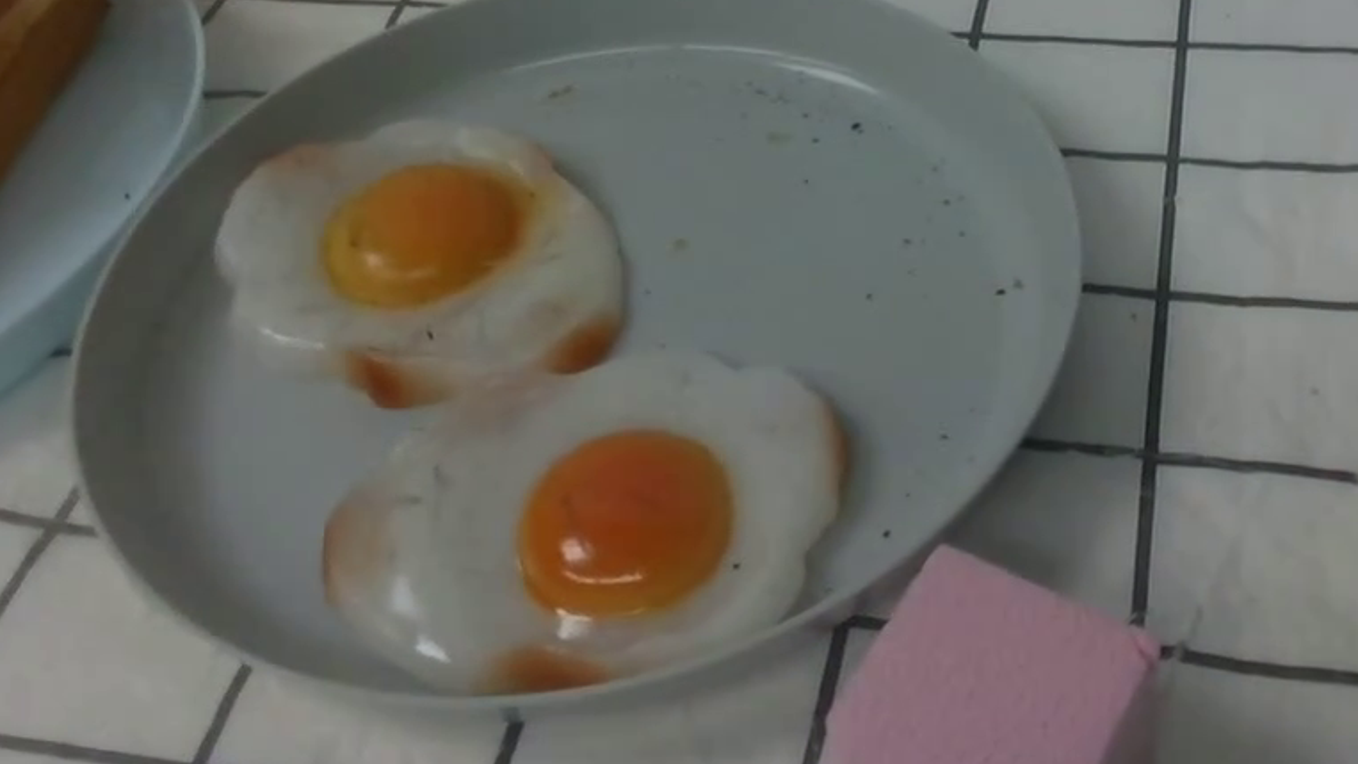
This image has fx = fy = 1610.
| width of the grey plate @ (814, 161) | 19 centimeters |
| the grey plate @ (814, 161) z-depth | 35 centimeters |
